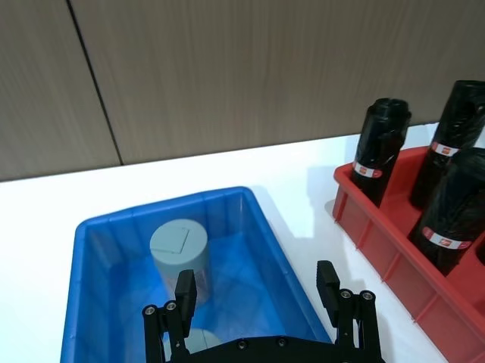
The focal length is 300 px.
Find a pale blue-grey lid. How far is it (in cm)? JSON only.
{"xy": [179, 241], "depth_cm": 25.4}
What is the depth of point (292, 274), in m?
0.25
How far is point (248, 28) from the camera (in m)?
0.39
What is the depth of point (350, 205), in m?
0.35
